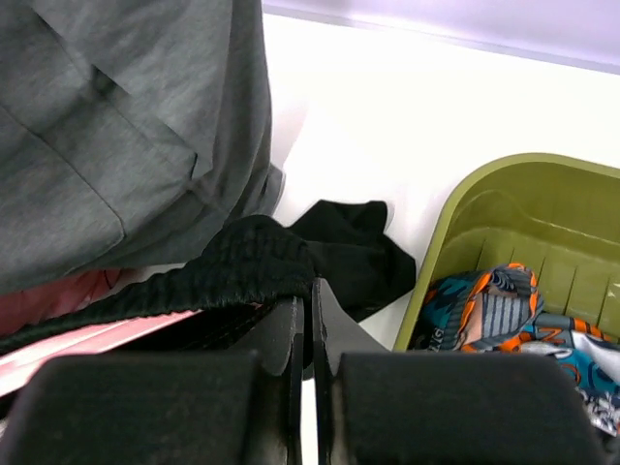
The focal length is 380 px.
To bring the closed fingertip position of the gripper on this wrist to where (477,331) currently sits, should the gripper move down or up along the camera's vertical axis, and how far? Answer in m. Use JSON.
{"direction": "down", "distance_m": 0.047}

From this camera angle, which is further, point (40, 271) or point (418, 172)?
point (418, 172)

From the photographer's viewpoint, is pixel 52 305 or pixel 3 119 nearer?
pixel 3 119

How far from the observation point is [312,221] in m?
0.450

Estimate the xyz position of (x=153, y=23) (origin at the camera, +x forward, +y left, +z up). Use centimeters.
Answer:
(22.0, 9.4, 12.5)

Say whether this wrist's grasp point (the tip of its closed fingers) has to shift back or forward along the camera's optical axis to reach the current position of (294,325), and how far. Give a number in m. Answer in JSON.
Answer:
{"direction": "back", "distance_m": 0.054}

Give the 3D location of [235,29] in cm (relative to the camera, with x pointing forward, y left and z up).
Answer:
(26.5, 5.5, 14.6)

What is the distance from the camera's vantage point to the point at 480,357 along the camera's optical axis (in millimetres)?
34

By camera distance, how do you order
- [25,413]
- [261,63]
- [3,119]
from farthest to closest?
[261,63], [3,119], [25,413]

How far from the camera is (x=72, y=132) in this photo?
255 millimetres

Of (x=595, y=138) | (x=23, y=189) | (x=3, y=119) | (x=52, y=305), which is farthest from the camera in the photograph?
(x=595, y=138)

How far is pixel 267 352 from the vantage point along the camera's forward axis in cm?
7.8

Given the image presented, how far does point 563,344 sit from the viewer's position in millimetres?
337

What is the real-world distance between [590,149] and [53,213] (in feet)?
1.844

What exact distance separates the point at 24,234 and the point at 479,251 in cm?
42.0

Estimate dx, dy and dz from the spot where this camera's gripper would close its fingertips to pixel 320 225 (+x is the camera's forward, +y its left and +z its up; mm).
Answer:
(295, -9, 33)

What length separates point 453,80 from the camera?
507 mm

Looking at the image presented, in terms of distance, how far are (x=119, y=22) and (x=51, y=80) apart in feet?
0.166

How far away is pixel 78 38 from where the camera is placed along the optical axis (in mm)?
202

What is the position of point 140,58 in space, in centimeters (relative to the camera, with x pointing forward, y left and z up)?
(22.8, 10.5, 10.8)

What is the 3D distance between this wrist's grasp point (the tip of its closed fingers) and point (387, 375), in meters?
0.117

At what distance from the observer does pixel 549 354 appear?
0.333 meters

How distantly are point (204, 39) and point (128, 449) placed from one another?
264mm

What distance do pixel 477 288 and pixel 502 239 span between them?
175 mm

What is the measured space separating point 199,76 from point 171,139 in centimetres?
6.0

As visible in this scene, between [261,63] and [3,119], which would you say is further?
[261,63]

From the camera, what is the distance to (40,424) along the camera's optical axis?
0.030m
